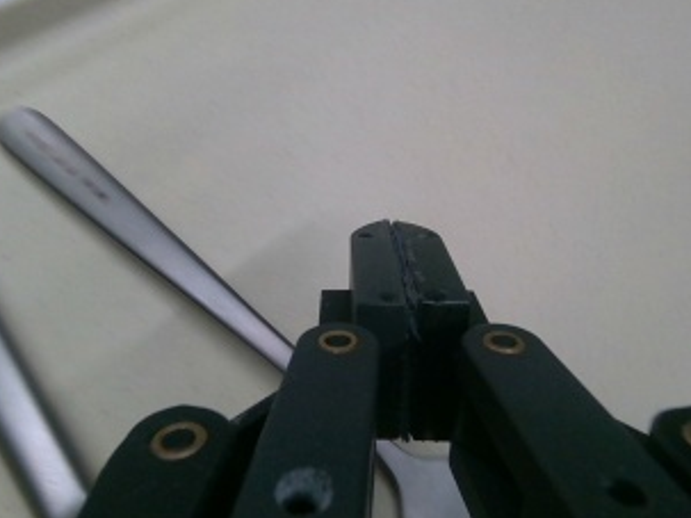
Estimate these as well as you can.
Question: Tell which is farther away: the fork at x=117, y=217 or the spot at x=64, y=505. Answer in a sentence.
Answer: The fork at x=117, y=217 is more distant.

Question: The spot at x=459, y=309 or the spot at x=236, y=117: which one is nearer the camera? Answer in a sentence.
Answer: The spot at x=459, y=309 is nearer the lens.

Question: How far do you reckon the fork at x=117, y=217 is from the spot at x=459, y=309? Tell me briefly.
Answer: About 8.6 cm, straight-line.

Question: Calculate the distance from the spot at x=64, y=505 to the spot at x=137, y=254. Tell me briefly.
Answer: Straight line: 5.4 cm.

